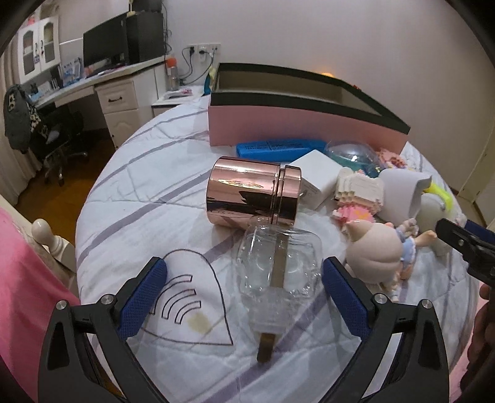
If I tell a helper to swap the rose-gold cylinder @ x=243, y=189 with the white charger block @ x=320, y=171, in which direction would they carry the white charger block @ x=320, y=171 across the image, right or left? Left.
If the white charger block @ x=320, y=171 should be pushed toward the rose-gold cylinder @ x=243, y=189, do the fingers go on its right or left side in the camera image? Right.
